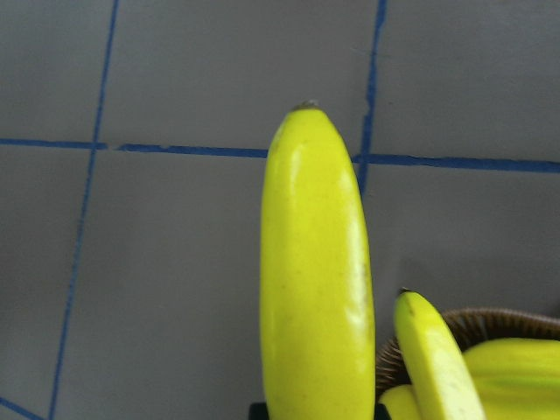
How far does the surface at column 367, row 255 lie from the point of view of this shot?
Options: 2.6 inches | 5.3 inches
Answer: 5.3 inches
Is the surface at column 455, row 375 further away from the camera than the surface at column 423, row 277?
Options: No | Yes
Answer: No
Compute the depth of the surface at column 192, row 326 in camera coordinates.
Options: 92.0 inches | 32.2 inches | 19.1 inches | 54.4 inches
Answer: 19.1 inches
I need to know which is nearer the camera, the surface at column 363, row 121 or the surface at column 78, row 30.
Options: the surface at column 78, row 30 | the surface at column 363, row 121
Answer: the surface at column 363, row 121
